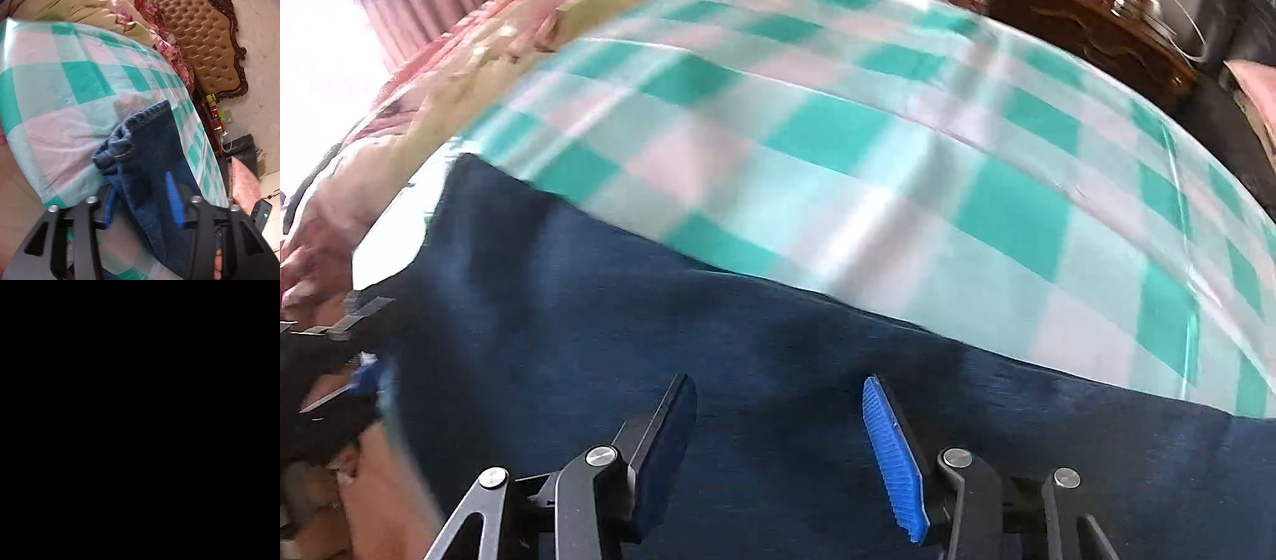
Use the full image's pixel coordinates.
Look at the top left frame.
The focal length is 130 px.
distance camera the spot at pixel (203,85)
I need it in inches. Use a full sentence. Looking through the camera, the spot at pixel (203,85) is about 48.5 inches away.
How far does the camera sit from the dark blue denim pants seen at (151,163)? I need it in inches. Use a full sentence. The dark blue denim pants seen at (151,163) is at a depth of 5.4 inches.
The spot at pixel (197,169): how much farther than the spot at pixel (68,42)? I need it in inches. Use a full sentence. The spot at pixel (197,169) sits deeper in the scene than the spot at pixel (68,42), by 8.6 inches.
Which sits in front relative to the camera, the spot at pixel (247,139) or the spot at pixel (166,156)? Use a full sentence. Comparing the spot at pixel (247,139) with the spot at pixel (166,156), the nearer to the camera is the spot at pixel (166,156).
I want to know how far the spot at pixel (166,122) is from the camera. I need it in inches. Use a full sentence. In this image, the depth of the spot at pixel (166,122) is roughly 6.6 inches.
